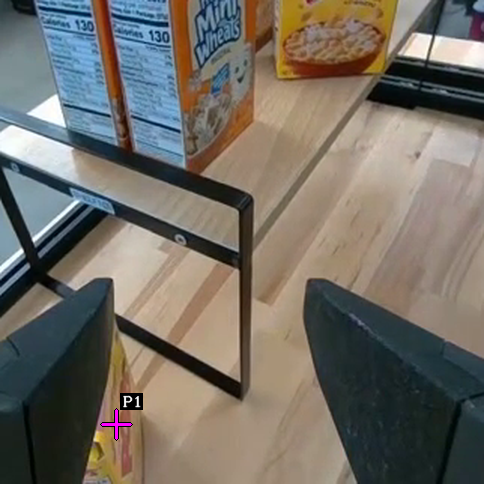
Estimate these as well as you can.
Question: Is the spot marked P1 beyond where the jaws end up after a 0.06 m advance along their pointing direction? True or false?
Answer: true

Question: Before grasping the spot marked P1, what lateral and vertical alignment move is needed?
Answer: left: 0.037 m, down: 0.117 m

